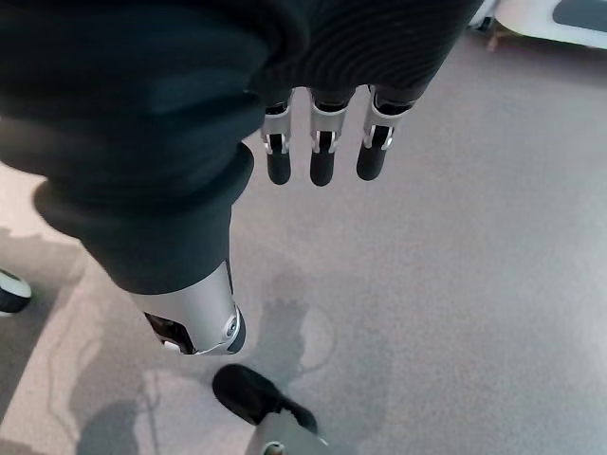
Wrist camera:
What depth would a depth sensor at the camera report for the spot at pixel <351, 71>? Somewhere near 8.6 cm.
Which one is more in the foreground, the spot at pixel <571, 203> or the spot at pixel <26, 165>? Should be the spot at pixel <26, 165>.
Along the viewing direction, how far away is the spot at pixel <478, 177>? I'd say 71.8 cm.
